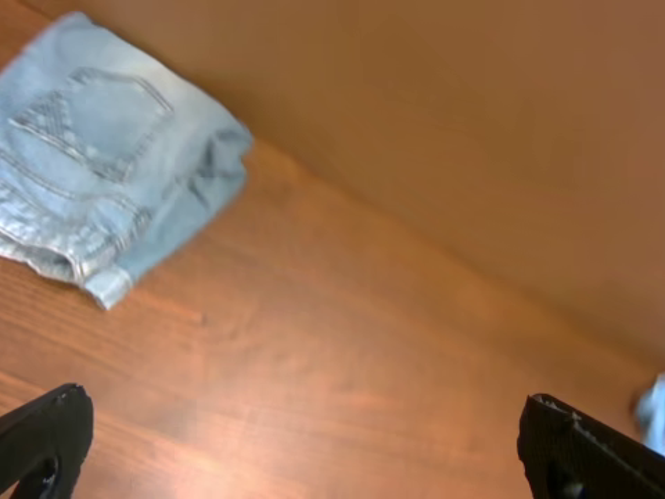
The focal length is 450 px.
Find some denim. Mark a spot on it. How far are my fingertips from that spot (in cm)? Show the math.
Where the fingertips would meet: at (304, 410), depth ≈ 9.5 cm
Denim: at (83, 167), depth ≈ 44.6 cm
Ahead = object depth - fingertip depth = 44.6 - 9.5 = 35.1 cm
Right of the fingertips ≈ -22.3 cm
Down from the fingertips ≈ -11.7 cm
Straight-line distance = √(ahead² + right² + down²) = √(35.1² + (-22.3)² + (-11.7)²) = 43.2 cm
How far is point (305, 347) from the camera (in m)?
0.506
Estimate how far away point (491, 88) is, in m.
0.424
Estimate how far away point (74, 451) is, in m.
0.090
